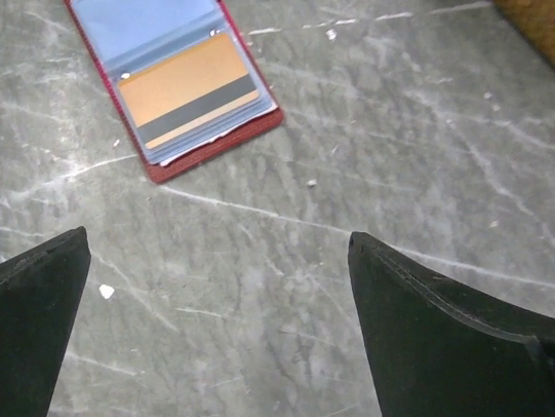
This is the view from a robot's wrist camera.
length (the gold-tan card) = 8.6 cm
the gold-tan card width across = 5.3 cm
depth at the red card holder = 30.9 cm
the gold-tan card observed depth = 30.8 cm
